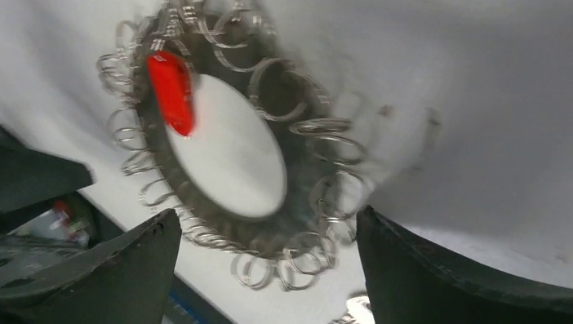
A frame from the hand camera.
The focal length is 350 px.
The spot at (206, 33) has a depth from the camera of 15.7cm.
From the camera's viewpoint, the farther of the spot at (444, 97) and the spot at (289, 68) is the spot at (289, 68).
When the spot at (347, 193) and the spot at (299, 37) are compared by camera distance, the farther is the spot at (347, 193).
